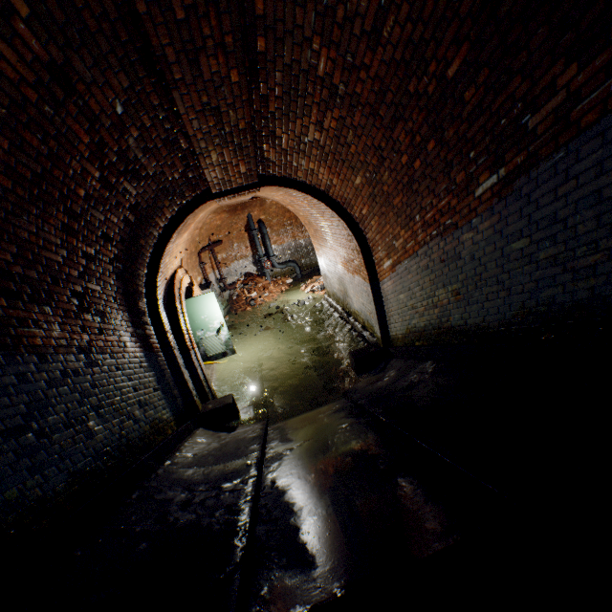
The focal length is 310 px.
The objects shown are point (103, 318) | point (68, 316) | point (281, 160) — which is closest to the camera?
point (68, 316)

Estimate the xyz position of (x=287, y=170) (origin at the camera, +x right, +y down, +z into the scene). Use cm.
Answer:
(-32, -231, 521)

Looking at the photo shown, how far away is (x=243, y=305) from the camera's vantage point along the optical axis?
44.8 feet

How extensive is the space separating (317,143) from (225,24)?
1.96 m

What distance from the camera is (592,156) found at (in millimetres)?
2113

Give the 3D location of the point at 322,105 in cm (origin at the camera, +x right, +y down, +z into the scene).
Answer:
(21, -247, 377)

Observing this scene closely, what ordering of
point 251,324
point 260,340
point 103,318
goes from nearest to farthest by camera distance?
point 103,318 → point 260,340 → point 251,324

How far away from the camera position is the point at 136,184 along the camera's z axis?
403 cm

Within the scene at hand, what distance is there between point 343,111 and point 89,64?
2608 millimetres

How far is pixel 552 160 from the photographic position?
7.77 ft

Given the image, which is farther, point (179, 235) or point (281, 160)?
point (179, 235)

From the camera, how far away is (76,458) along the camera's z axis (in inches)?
114

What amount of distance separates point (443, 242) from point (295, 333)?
23.7 ft

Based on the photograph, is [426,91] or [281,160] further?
[281,160]

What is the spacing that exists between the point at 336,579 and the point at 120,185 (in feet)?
14.7

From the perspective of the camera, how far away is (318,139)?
4.36m

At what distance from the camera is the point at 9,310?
2.62 meters

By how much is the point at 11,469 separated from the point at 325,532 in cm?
235

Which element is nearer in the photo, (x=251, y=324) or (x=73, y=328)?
(x=73, y=328)

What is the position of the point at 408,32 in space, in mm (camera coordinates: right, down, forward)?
(902, -2403, 2684)

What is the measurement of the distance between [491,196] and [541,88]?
0.94 m

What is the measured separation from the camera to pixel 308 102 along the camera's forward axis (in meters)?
3.77

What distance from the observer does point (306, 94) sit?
365cm
